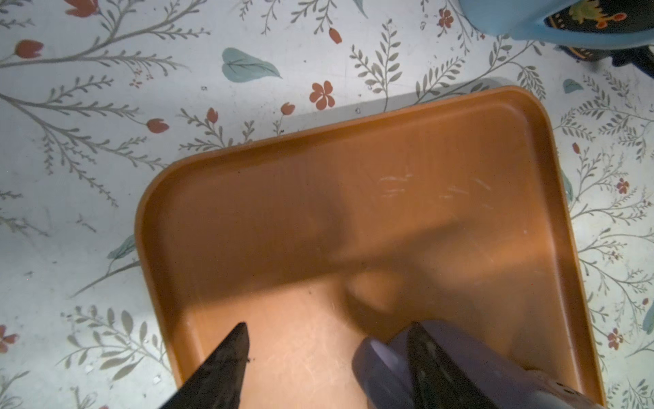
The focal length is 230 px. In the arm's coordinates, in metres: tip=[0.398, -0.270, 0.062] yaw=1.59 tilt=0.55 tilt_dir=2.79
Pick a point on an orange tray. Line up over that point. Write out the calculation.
Orange tray: at (328, 235)
Where the gripper would land: (309, 300)
Gap right in the image: about 0.011 m
Gap up in the image: about 0.036 m
Image right, in the arm's axes = (cos(yaw), sin(yaw)) = (cos(1.59), sin(1.59)) = (-0.019, 1.000)
Image up, in the arm's axes = (-sin(yaw), cos(yaw)) = (-1.000, -0.019)
Move = gap right * image right + gap up * image up = 0.011 * (-0.019, 1.000) + 0.036 * (-1.000, -0.019) = (-0.036, 0.010) m
New position = tip + move = (0.398, -0.270) + (-0.036, 0.010) = (0.362, -0.260) m
Length of the move = sqrt((-0.036)^2 + 0.010^2) = 0.037 m
Lined up before moving (within 0.02 m)? 0.037 >= 0.02, so no
